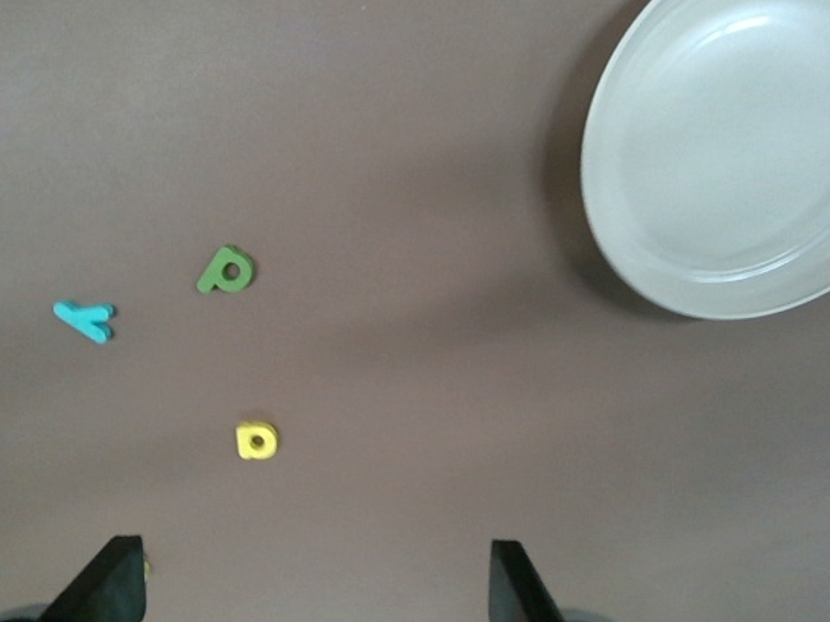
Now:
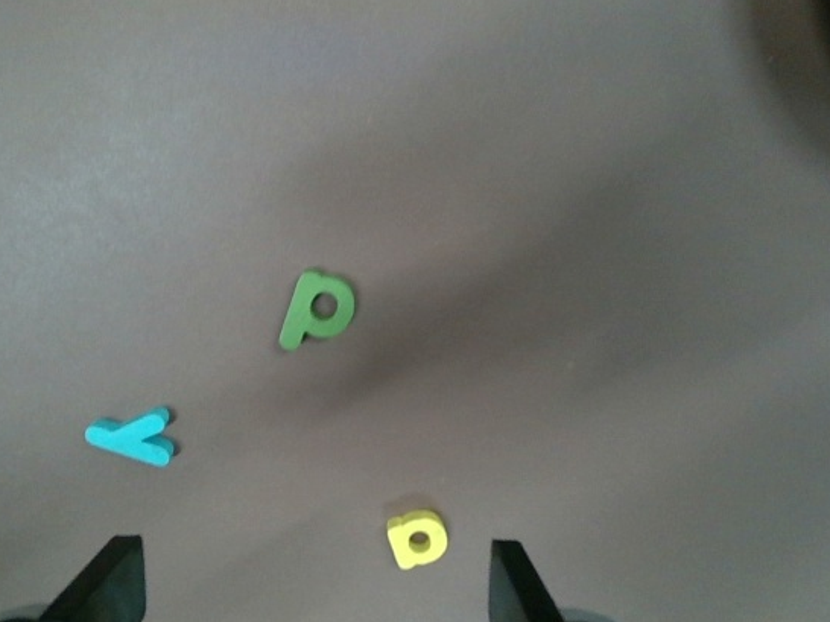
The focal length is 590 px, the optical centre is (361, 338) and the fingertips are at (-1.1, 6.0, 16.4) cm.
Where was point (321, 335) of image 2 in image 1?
[225, 289]
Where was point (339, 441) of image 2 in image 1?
[220, 361]
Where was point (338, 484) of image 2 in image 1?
[212, 389]
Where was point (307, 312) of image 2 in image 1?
[219, 272]
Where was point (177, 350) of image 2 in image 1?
[129, 270]
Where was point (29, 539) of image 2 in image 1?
out of view
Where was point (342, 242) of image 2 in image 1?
[254, 234]
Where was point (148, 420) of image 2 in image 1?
[98, 310]
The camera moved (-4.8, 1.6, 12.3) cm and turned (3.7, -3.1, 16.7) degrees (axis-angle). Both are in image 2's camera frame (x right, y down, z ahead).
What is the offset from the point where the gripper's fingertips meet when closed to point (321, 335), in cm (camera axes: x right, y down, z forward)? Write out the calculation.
In image 1: (225, 289)
Lens distortion: small
With the camera's turn undone = (225, 289) rotated by (-3.7, 3.1, -16.7) degrees = (255, 363)
Parallax in x = 255 − 321 = -66 px
Pixels from centre = 255 − 361 = -106 px
Depth = (focal length × move right − pixels from centre × move ahead) / parallax = (590 × (-4.8) − (-106) × 12.3) / (-66) = (-2832 − (-1303.8)) / (-66) = -1528.2 / (-66) = 23.2 cm
Right of the camera = (x − centre x) × depth / focal length = (321 − 361) × 23.2 / 590 = -1.6 cm
Down from the camera = (y − centre y) × depth / focal length = (335 − 338) × 23.2 / 590 = -0.1 cm
Offset = (right, down, depth) − fingertips = (-1.6, -0.1, 23.2) − (-1.1, 6.0, 16.4) = (-0.5, -6.1, 6.8) cm
Between the fingers? no
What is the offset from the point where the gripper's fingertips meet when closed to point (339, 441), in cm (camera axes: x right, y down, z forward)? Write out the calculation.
In image 1: (220, 361)
Lens distortion: small
With the camera's turn undone = (220, 361) rotated by (-3.7, 3.1, -16.7) degrees = (270, 433)
Parallax in x = 270 − 339 = -69 px
Pixels from centre = 270 − 361 = -91 px
Depth = (focal length × move right − pixels from centre × move ahead) / parallax = (590 × (-4.8) − (-91) × 12.3) / (-69) = (-2832 − (-1119.3)) / (-69) = -1712.7 / (-69) = 24.8 cm
Right of the camera = (x − centre x) × depth / focal length = (339 − 361) × 24.8 / 590 = -0.9 cm
Down from the camera = (y − centre y) × depth / focal length = (441 − 338) × 24.8 / 590 = 4.3 cm
Offset = (right, down, depth) − fingertips = (-0.9, 4.3, 24.8) − (-1.1, 6.0, 16.4) = (0.2, -1.7, 8.4) cm
Between the fingers? no
